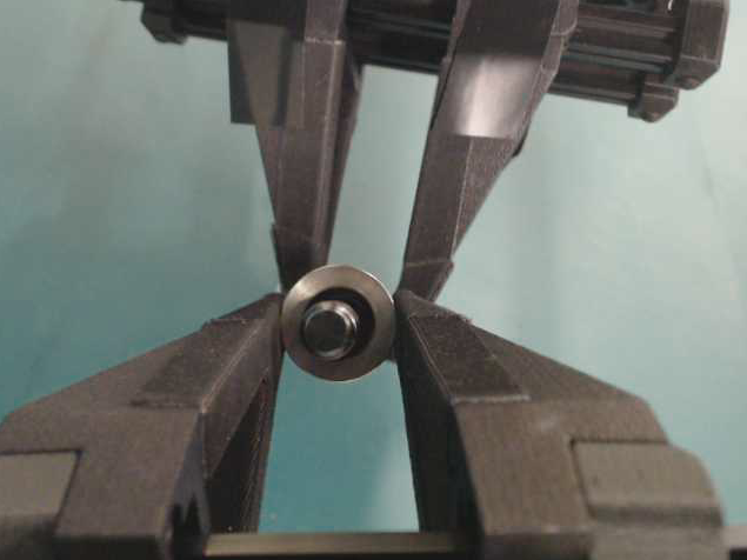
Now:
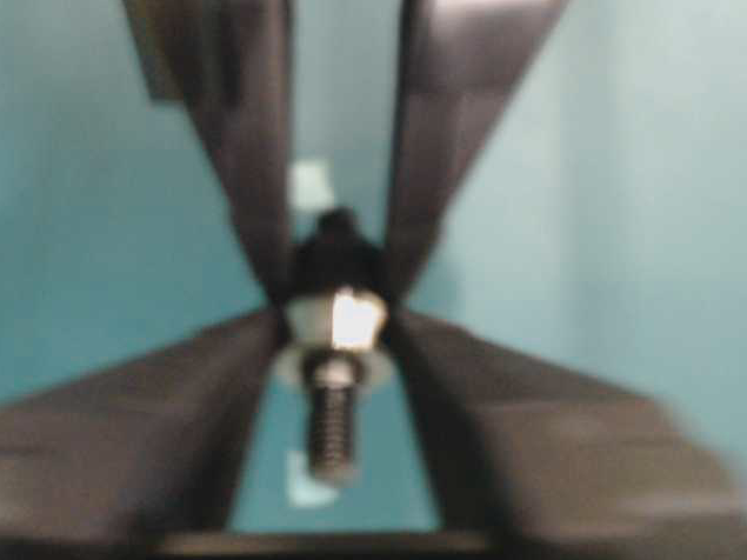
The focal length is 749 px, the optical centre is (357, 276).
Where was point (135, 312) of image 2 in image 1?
[92, 357]
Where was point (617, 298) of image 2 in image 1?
hidden
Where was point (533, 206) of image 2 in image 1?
[480, 313]
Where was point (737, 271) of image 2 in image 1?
[657, 395]
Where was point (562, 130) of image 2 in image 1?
[510, 251]
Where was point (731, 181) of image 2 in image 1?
[653, 317]
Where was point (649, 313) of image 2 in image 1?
hidden
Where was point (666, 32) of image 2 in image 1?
[601, 185]
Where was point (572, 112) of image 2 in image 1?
[519, 238]
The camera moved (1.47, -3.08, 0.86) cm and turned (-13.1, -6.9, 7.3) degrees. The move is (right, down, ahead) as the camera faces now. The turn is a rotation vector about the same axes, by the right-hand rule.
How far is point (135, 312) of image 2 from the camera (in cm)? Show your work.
Match in image 1: (92, 357)
Lens distortion: small
With the camera's turn undone = (92, 357) rotated by (13.1, 6.9, -7.3) degrees = (192, 212)
Disparity in y = 212 - 312 = -100 px
Pixels from centre = 212 - 276 = -64 px
Depth = (focal length · move down - pixels from centre · move ahead) / disparity = (749 · (-3.08) - (-64) · 0.86) / (-100) = (-2306.92 - (-55.04)) / (-100) = -2251.88 / (-100) = 22.5 cm
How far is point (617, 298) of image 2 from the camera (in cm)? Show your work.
Match in image 1: hidden, so can't triangulate
Depth ≈ 23.3 cm
